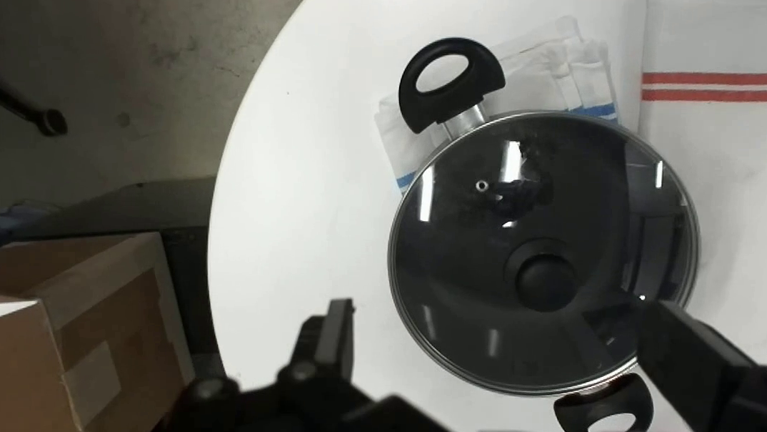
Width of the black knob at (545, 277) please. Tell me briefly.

Around 4.4 centimeters, I'd say.

